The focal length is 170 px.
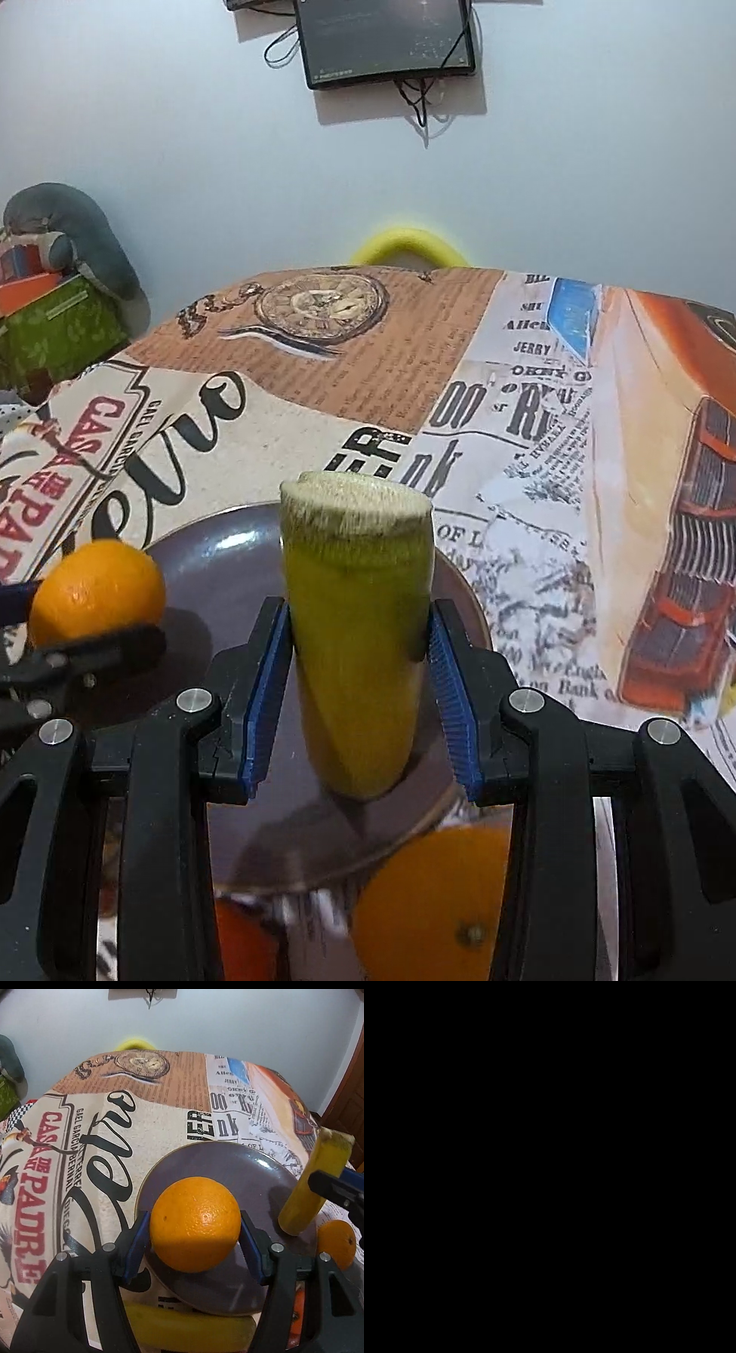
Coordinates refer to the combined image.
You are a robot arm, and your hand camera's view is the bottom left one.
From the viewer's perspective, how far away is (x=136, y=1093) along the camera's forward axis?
268mm

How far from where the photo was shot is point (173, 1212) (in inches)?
3.65

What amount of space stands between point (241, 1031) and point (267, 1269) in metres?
1.339

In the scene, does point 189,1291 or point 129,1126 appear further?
point 129,1126

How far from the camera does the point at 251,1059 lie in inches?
41.05

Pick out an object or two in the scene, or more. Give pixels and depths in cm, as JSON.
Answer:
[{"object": "desk", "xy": [96, 1171], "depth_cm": 17.1}, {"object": "shallow plate", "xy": [222, 1159], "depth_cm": 20.1}, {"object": "orange", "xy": [195, 1224], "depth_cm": 8.7}]

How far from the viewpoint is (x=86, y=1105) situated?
239 mm

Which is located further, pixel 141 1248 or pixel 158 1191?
pixel 158 1191

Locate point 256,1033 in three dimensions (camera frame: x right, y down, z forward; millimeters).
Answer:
(519, -1001, 863)

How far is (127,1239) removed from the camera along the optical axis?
0.274 feet

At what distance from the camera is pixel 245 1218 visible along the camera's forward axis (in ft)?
0.330

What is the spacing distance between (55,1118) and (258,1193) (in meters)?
0.316

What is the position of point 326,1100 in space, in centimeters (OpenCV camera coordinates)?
(172.4, -86.2, 138.8)

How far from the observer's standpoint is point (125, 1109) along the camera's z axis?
23.7 centimetres

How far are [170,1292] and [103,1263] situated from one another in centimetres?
7.0

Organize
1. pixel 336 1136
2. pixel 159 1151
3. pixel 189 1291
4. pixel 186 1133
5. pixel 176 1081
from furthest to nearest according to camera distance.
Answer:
pixel 176 1081 > pixel 186 1133 > pixel 159 1151 > pixel 189 1291 > pixel 336 1136

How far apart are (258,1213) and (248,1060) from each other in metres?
1.326

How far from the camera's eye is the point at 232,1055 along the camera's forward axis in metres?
1.017
